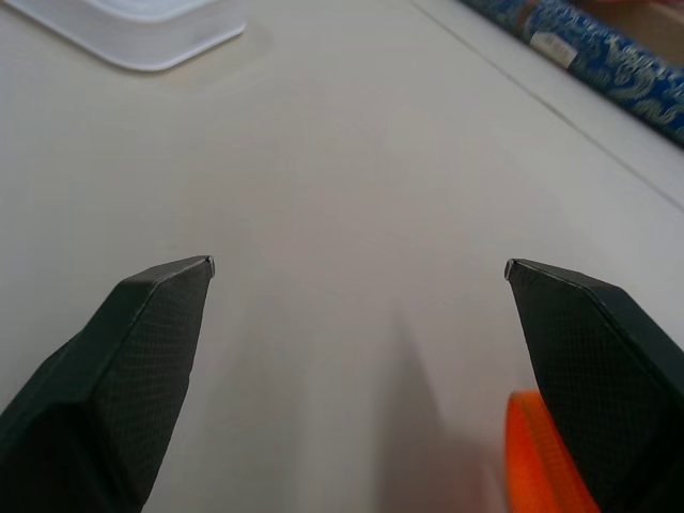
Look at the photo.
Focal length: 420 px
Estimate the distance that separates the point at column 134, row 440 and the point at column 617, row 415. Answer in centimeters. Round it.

7

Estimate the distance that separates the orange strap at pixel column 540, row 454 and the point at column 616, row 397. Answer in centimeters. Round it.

3

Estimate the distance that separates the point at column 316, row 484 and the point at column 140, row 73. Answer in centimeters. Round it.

17

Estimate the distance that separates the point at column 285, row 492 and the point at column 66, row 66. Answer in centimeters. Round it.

18

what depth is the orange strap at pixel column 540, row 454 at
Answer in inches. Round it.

3

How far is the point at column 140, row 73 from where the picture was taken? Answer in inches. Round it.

7

